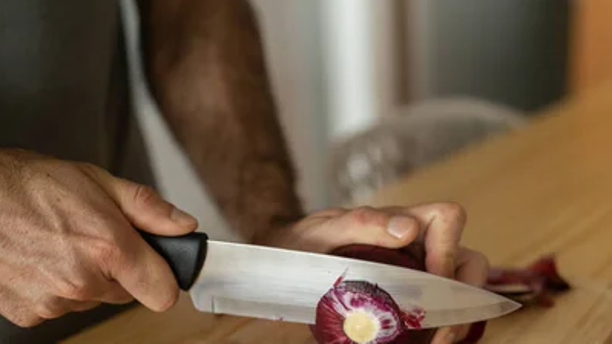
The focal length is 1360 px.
- will need to grip the chef knife, how wide is it
A. 1.0 centimeters
B. 3.9 centimeters
C. 1.9 centimeters
- B. 3.9 centimeters
- Distance from the chef knife at (309, 281) to the red onion at (370, 317)?
A. 7.5 centimeters
B. 4.3 centimeters
- B. 4.3 centimeters
